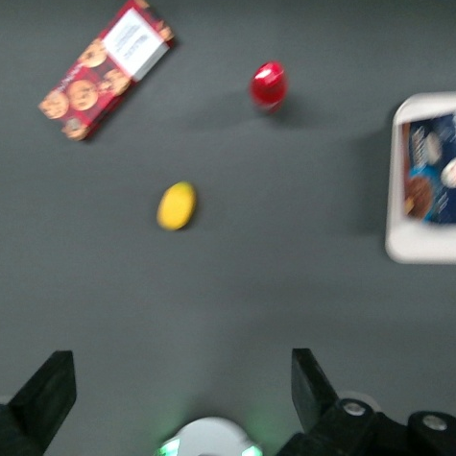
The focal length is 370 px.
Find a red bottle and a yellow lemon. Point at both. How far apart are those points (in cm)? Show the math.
Red bottle: pixel (269, 84), depth ≈ 50.2 cm
Yellow lemon: pixel (178, 204), depth ≈ 59.4 cm
Offset in the image plane ≈ 20.3 cm
Depth offset = 59.4 - 50.2 = 9.2 cm
Distance = √(offset in the image plane² + depth offset²) = √(20.3² + 9.2²) = 22.3 cm
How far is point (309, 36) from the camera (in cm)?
56.2
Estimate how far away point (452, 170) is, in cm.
48.8
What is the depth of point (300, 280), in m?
0.63
